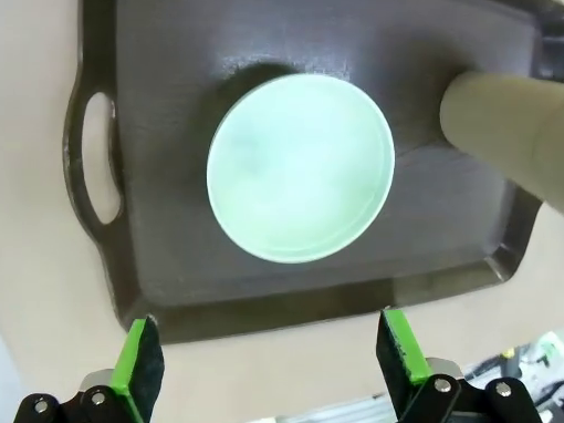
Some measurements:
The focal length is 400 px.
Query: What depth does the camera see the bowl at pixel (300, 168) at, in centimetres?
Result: Roughly 24.9 cm
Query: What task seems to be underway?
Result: The gripper seems to be positioned to handle the tableware or the tray on the table.
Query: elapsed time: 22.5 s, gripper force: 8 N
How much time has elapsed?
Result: The elapsed time is 22.5 s.
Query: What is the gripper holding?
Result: Nothing; its jaws are open.
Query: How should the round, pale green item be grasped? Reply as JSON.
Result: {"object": "pale green bowl", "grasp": "pinch the rim", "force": "gentle", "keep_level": true}
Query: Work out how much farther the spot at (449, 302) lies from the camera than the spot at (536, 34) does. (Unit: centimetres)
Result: Roughly 11.3 cm
